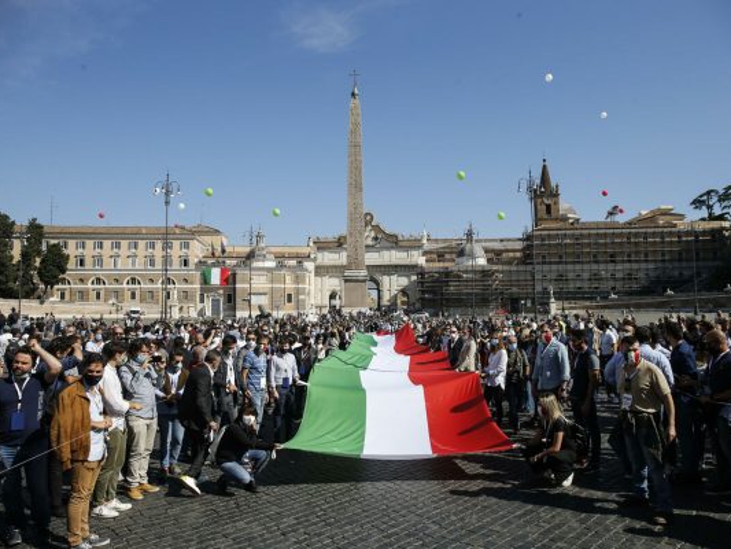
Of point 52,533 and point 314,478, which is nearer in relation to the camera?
point 52,533

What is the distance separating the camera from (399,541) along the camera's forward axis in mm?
5008

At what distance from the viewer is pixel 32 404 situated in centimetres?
521

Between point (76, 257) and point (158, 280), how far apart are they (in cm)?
1086

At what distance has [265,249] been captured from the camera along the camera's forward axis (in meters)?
79.7

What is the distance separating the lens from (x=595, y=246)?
65931 mm

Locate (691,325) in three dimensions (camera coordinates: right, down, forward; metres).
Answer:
(6.13, 0.97, 10.32)

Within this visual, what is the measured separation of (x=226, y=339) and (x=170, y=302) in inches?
2569

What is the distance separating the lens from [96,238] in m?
75.7

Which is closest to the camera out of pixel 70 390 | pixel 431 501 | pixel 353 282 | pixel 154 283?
pixel 70 390

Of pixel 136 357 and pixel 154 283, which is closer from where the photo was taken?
pixel 136 357

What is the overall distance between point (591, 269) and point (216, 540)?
6613cm

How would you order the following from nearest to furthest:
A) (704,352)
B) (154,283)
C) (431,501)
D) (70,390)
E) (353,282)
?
1. (70,390)
2. (431,501)
3. (704,352)
4. (353,282)
5. (154,283)

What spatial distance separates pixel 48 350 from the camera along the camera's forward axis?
284 inches

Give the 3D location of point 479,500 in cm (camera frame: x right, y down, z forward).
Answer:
(124, 247, 607)

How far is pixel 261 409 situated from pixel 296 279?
67306 mm

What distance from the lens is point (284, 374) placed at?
8982mm

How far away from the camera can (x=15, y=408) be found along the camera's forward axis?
5195 mm

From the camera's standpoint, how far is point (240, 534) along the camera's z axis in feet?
17.2

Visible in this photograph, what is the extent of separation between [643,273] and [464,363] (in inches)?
2412

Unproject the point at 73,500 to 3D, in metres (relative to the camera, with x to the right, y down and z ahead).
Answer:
(-2.55, 1.97, 4.97)

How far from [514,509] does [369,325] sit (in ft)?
88.8

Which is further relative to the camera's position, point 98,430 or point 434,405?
point 434,405
